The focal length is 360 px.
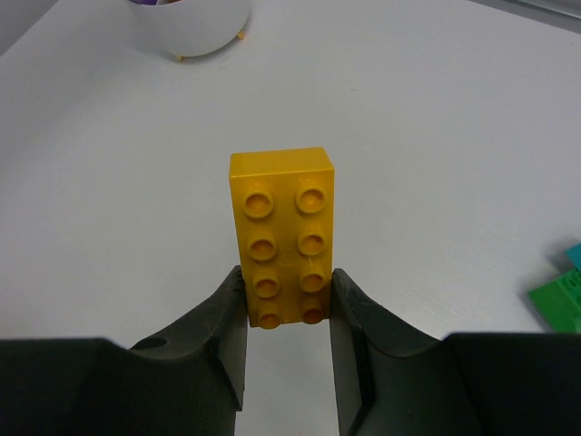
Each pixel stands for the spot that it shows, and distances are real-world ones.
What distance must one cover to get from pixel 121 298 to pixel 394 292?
0.927ft

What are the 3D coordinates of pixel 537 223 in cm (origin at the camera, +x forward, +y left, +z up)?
(33.4, -22.9, -0.3)

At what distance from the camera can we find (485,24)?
16.72 inches

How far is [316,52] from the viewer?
1.481 ft

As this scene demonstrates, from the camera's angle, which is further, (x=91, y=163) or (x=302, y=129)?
(x=91, y=163)

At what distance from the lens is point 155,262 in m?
0.39

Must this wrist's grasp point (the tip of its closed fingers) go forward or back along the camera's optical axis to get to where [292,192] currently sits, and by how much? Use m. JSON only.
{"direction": "back", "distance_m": 0.042}

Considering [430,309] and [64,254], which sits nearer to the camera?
[430,309]

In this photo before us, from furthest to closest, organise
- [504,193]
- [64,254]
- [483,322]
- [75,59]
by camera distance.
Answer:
[75,59]
[64,254]
[504,193]
[483,322]

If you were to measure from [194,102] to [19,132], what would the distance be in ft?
0.85

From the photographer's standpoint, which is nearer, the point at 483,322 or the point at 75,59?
the point at 483,322

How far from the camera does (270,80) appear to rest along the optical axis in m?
0.45

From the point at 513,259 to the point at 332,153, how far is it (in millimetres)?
206

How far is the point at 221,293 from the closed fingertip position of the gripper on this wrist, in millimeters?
42

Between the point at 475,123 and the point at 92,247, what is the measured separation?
0.45 meters

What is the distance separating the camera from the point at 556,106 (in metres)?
0.37

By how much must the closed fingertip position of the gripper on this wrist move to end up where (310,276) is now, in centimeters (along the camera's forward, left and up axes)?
(-2.7, -0.7, 0.4)

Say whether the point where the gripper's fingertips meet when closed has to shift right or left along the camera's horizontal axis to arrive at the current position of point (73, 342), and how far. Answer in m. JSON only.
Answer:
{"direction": "left", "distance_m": 0.019}

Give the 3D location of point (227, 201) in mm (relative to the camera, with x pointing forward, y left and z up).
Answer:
(398, 75, 21)

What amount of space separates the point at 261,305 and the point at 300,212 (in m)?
0.04

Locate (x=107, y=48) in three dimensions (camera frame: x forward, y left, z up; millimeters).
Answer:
(522, 277, 254)

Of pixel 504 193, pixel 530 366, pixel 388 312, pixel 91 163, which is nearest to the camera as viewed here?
pixel 530 366

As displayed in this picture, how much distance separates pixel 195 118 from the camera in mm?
446

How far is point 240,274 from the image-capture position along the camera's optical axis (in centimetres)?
13.3

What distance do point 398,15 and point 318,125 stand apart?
189 millimetres

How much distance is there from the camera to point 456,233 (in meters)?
0.34

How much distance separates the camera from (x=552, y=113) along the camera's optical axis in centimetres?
37.0
